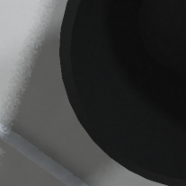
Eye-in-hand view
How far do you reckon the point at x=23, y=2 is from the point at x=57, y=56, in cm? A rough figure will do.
About 3 cm.
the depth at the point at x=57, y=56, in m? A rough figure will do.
It's 0.20 m away.
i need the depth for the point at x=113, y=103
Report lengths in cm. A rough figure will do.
13 cm from the camera.
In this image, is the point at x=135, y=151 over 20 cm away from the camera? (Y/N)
N
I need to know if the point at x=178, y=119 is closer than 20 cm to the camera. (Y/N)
Y
